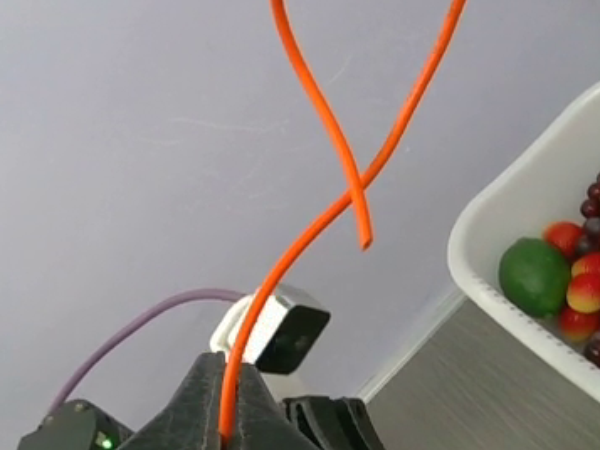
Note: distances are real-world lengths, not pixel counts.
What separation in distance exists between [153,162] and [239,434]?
0.607 meters

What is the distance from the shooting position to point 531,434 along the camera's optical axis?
25.58 inches

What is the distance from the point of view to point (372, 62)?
0.745 m

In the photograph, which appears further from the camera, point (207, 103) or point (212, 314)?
point (212, 314)

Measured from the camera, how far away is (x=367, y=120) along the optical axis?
2.513 feet

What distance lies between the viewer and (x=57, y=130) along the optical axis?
2.070ft

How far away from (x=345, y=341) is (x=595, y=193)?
1.122 feet

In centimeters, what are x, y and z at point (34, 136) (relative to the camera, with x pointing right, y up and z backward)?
(-25.6, 8.5, -62.4)

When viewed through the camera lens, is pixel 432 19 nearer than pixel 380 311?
Yes

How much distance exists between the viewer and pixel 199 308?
757 millimetres

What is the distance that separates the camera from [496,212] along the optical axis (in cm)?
69.7

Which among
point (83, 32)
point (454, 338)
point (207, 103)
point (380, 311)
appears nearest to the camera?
point (83, 32)

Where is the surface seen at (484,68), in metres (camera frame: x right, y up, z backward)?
(0.211, 0.179, -0.805)

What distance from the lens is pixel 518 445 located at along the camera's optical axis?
2.134 ft

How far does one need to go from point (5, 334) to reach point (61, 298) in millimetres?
72

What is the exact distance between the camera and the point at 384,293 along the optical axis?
2.814ft

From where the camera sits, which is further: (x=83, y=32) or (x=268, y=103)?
(x=268, y=103)

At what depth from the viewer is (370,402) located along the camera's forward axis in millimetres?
805

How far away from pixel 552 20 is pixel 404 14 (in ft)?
0.649

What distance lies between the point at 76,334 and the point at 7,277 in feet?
0.330

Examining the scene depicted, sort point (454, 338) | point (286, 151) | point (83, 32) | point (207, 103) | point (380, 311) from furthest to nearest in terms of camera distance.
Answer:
point (380, 311), point (454, 338), point (286, 151), point (207, 103), point (83, 32)

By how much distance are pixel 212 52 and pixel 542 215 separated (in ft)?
1.237

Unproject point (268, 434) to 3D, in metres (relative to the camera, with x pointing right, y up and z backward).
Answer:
(-0.005, -0.031, -0.096)
